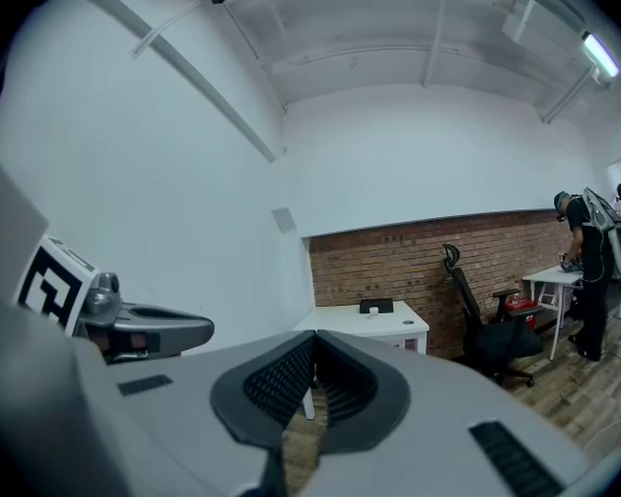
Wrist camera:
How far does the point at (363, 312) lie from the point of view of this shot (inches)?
approximately 43 inches
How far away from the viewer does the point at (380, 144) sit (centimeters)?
approximately 129 centimeters
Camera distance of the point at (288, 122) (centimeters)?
approximately 161 centimeters
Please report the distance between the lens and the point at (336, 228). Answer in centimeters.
approximately 135 centimeters
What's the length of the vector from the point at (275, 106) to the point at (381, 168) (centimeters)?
approximately 132 centimeters
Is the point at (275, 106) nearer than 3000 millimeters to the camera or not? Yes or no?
yes
